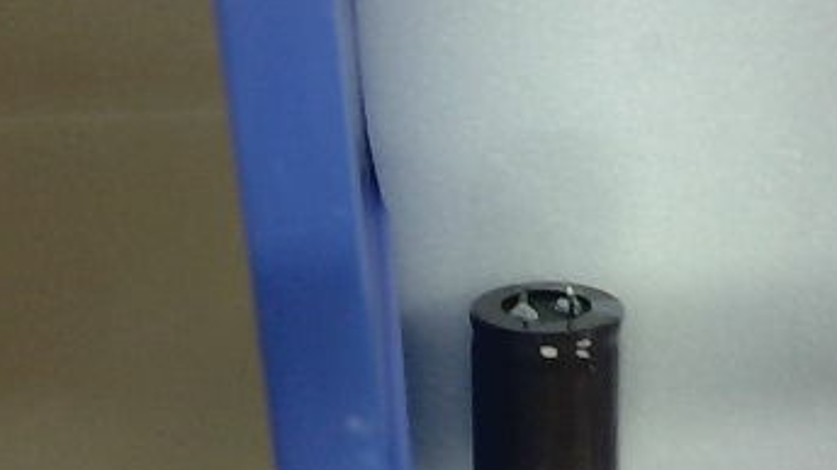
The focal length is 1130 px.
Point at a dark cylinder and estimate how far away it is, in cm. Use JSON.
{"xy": [548, 424], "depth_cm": 22.0}
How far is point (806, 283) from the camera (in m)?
0.249
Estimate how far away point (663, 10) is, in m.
0.232
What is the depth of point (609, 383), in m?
0.224
